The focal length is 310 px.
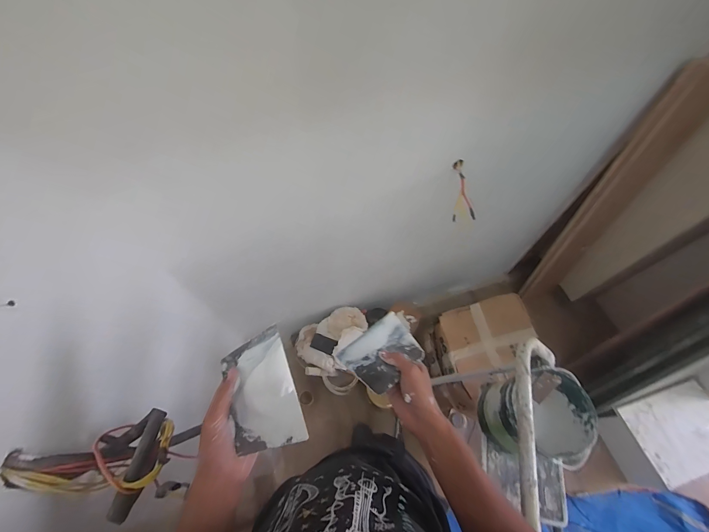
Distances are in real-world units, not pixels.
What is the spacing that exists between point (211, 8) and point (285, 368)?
524 mm

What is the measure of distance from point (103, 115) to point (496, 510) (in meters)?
0.681

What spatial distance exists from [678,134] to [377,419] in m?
1.548

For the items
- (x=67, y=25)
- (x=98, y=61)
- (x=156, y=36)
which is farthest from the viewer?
(x=156, y=36)

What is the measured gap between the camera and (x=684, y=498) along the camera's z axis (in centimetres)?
138.8

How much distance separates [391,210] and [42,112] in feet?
3.097

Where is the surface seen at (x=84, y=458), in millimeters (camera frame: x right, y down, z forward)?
(-340, 242, 389)

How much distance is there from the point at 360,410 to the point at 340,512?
4.253 feet

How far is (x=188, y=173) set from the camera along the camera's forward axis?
1.808ft

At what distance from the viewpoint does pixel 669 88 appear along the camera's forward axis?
0.830 m

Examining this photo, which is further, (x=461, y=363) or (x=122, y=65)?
(x=461, y=363)

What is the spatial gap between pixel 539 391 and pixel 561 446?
4.94 inches

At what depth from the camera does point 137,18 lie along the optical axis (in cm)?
37.3

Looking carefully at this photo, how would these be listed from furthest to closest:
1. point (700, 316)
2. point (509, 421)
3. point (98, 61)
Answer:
point (700, 316), point (509, 421), point (98, 61)

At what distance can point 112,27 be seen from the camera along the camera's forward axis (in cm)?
35.1

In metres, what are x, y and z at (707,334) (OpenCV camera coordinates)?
(1.051, 0.203, 0.921)

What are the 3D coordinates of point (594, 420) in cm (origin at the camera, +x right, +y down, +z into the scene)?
(49.2, 31.7, 63.4)

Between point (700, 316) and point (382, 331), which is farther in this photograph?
point (700, 316)

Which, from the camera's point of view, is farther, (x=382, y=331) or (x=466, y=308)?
(x=466, y=308)

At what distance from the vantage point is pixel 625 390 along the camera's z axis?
1232 millimetres

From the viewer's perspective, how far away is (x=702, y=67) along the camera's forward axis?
75.7cm

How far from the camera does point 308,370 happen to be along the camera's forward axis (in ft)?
4.220

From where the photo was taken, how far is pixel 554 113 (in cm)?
107.5
